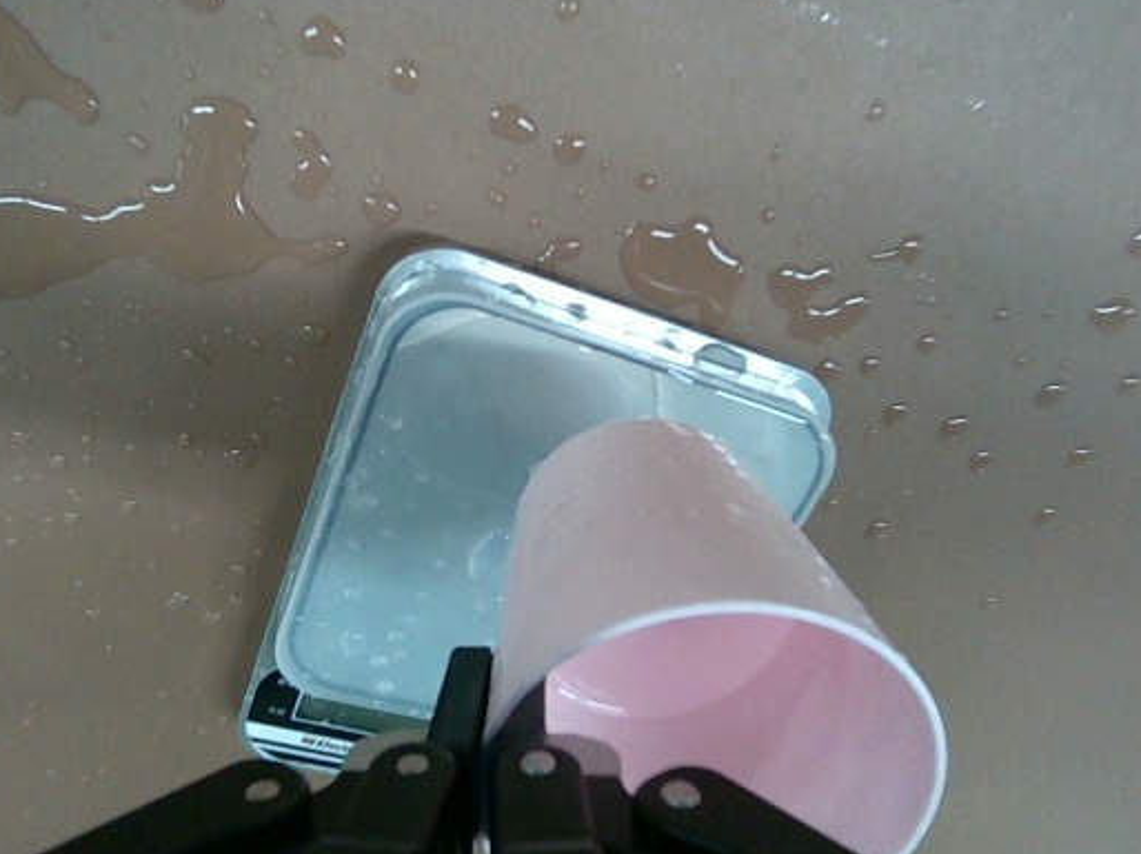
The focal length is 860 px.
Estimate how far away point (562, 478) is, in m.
0.19
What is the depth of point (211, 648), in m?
0.31
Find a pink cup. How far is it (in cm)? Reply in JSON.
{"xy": [744, 653], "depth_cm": 19.2}
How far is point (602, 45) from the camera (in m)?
0.24
